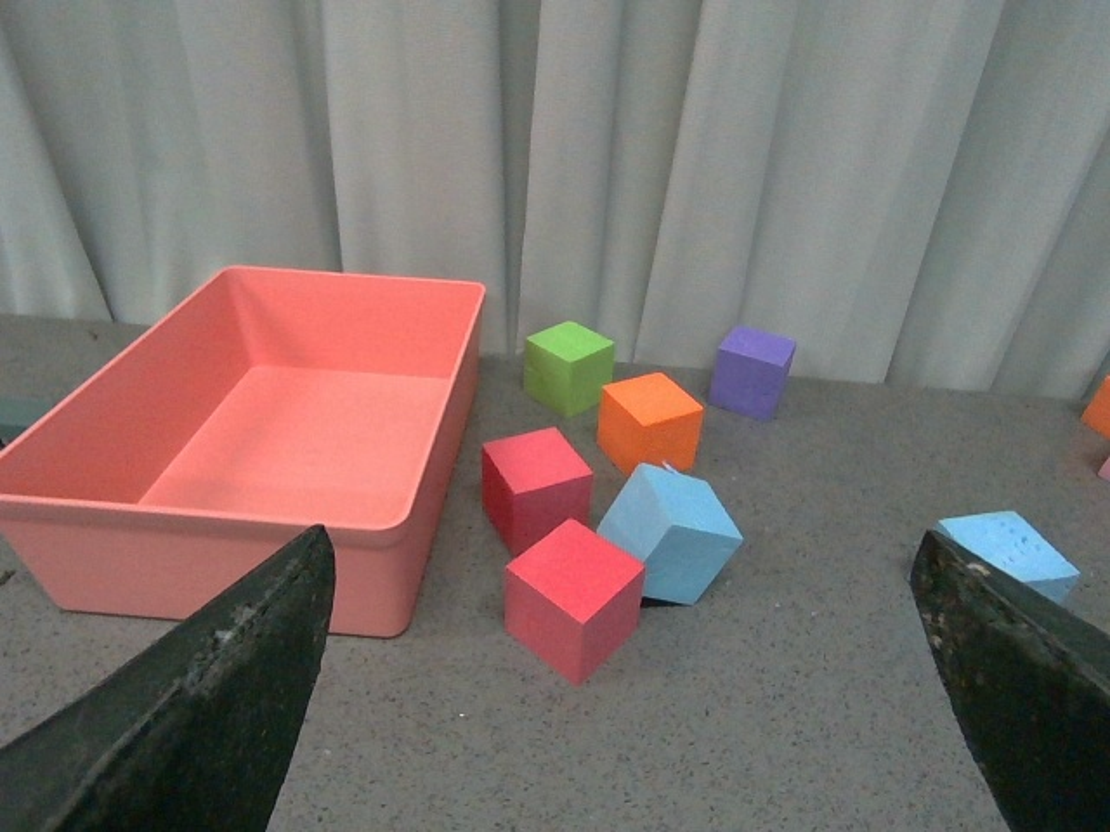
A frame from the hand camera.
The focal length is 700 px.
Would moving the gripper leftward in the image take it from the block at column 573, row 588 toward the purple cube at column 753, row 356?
no
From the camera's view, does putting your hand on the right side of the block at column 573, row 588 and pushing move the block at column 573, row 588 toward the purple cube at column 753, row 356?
no
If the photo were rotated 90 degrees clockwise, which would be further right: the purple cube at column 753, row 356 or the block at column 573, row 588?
the purple cube
